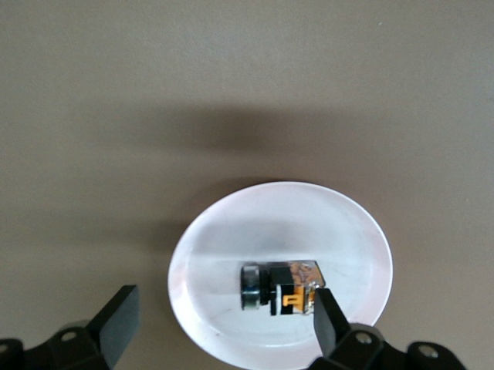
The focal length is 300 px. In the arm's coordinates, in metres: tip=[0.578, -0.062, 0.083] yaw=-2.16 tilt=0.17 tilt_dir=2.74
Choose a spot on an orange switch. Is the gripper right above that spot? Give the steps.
Orange switch: at (282, 289)
Where the gripper would land: (231, 229)
Error right in the picture ≈ 0.039 m
Error up in the picture ≈ -0.038 m
Picture right, in the arm's axes = (cos(yaw), sin(yaw)) = (cos(-2.16), sin(-2.16)) = (-0.556, -0.831)
Picture up, in the arm's axes = (-sin(yaw), cos(yaw)) = (0.831, -0.556)
Move = error right · picture right + error up · picture up = 0.039 · (-0.556, -0.831) + (-0.038) · (0.831, -0.556) = (-0.053, -0.011) m
Target = tip + move = (0.578, -0.062) + (-0.053, -0.011) = (0.525, -0.073) m
Distance to move = √((-0.053)² + (-0.011)²) = 0.054 m
Lined up (within 0.02 m)? 0.054 ≥ 0.02, so no
